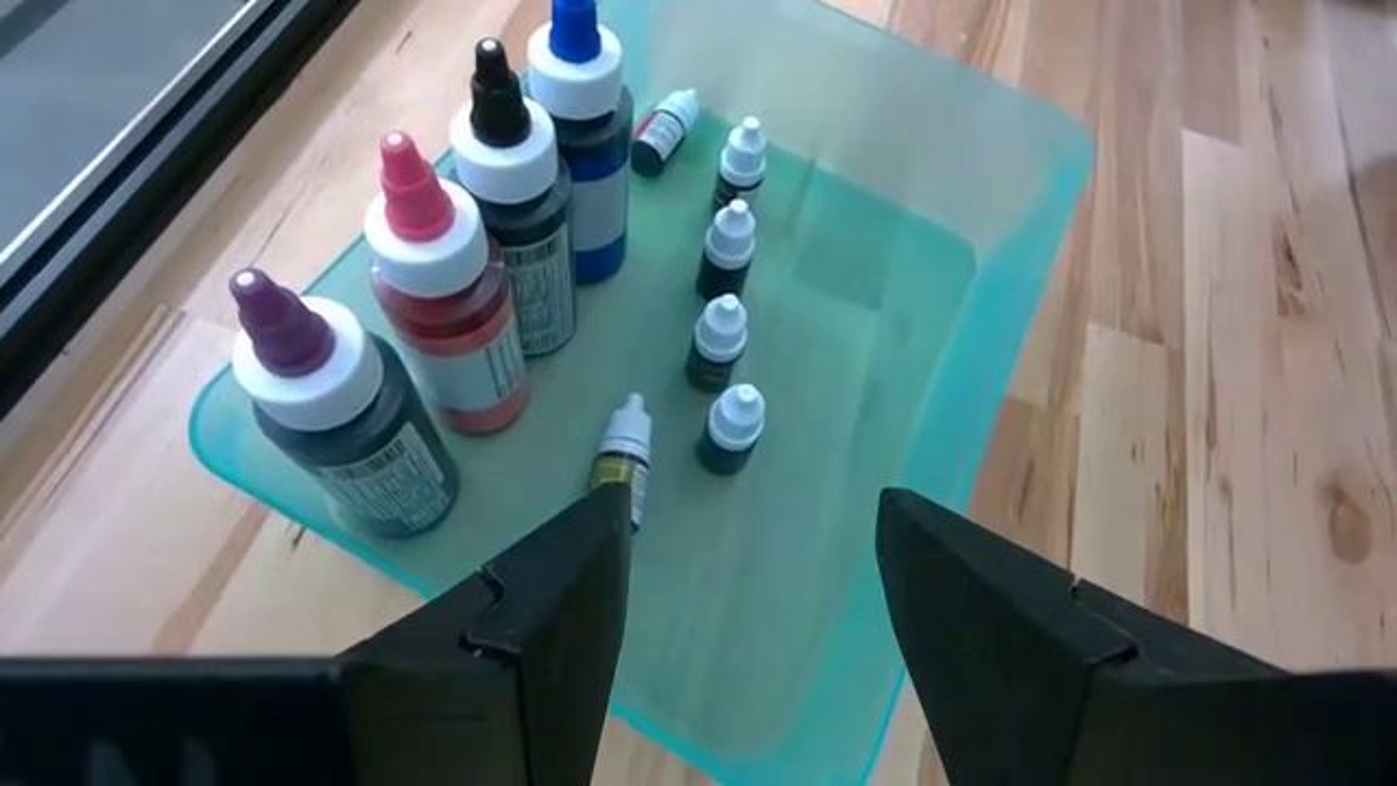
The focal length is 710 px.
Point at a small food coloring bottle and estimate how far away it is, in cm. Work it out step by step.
Location: (721, 328)
Edge pixels: (692, 336), (743, 349)
Apparent span = sqrt((743 - 692)^2 + (349 - 336)^2) = 53 px
Actual span: about 1.8 cm
Distance = focal length * actual span / apparent span = 710 * 1.8 / 53 = 24.1 cm
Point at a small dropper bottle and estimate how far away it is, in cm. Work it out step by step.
Location: (623, 455)
Edge pixels: (596, 456), (648, 463)
Apparent span = sqrt((648 - 596)^2 + (463 - 456)^2) = 52 px
Actual span: about 1.8 cm
Distance = focal length * actual span / apparent span = 710 * 1.8 / 52 = 24.6 cm
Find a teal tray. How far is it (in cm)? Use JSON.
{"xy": [896, 293], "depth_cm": 29.8}
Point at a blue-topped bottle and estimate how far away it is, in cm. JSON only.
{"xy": [579, 90], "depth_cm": 20.4}
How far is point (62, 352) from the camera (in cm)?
24.4
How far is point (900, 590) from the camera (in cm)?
9.7
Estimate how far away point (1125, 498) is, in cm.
26.8
